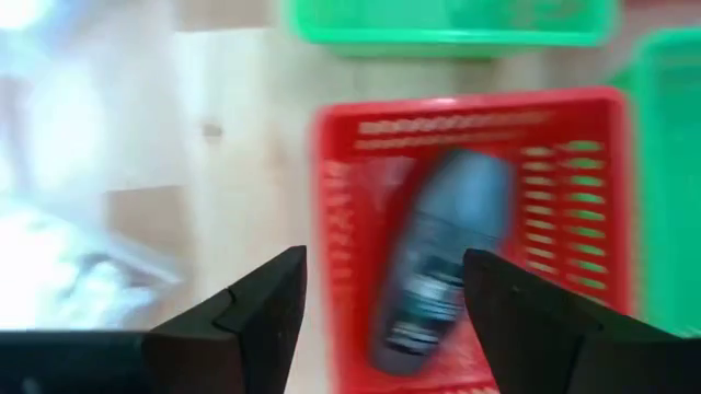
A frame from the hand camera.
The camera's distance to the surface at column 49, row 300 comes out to eighteen centimetres.
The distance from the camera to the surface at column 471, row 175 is fourteen centimetres.
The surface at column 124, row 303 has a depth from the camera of eighteen centimetres.
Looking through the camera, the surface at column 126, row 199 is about eighteen centimetres away.
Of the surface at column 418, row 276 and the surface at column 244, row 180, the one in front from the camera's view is the surface at column 418, row 276.
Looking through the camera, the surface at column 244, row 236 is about eighteen centimetres away.
